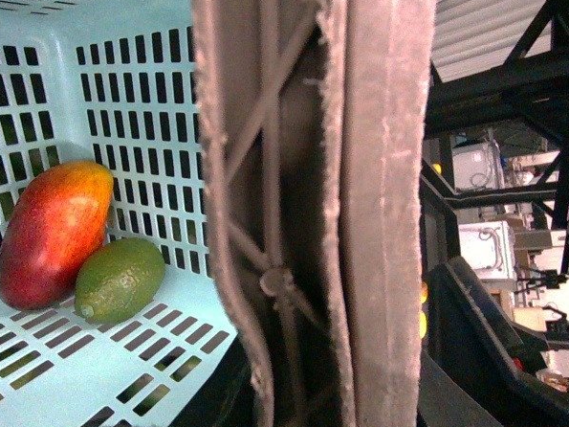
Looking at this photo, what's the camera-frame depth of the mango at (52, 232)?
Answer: 26.0 centimetres
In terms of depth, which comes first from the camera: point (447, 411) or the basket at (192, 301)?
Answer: point (447, 411)
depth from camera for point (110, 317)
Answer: 26.6 centimetres
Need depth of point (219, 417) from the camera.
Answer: 6.4 centimetres
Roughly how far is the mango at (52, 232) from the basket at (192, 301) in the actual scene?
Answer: 11.2 centimetres
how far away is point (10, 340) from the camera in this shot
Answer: 25.8 centimetres
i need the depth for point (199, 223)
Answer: 29.7 centimetres
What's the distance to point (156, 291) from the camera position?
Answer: 30.1 centimetres
